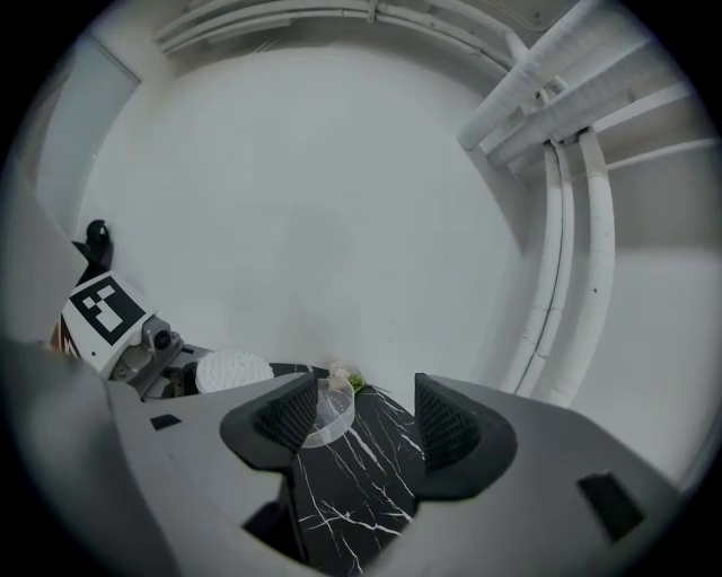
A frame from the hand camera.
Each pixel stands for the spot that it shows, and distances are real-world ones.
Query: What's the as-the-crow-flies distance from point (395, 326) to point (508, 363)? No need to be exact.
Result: 26 inches
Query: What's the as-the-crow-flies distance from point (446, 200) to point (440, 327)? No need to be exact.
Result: 24 inches
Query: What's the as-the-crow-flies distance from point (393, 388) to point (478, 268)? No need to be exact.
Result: 29 inches
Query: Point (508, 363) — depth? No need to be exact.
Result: 27 inches
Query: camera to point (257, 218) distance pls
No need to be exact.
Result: 25 inches
